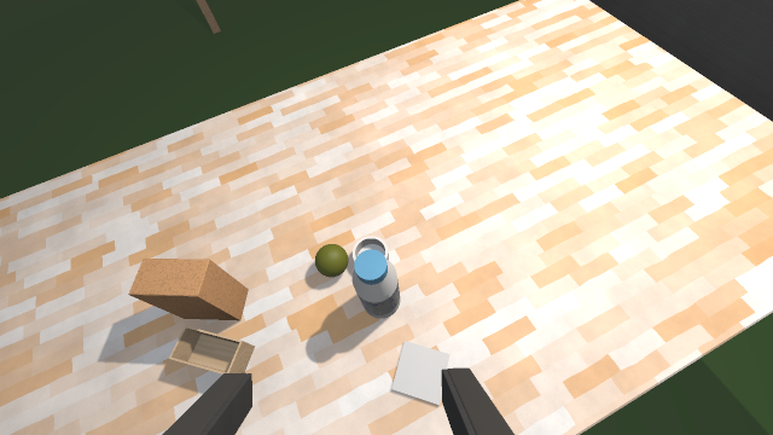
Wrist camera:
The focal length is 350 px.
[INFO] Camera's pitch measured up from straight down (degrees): 30°
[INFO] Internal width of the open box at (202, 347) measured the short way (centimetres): 3 cm
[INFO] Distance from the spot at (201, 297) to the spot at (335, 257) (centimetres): 14 cm
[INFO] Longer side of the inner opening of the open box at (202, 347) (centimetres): 7 cm
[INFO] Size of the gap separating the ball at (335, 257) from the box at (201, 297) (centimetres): 9 cm
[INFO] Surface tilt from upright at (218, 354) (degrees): 90°
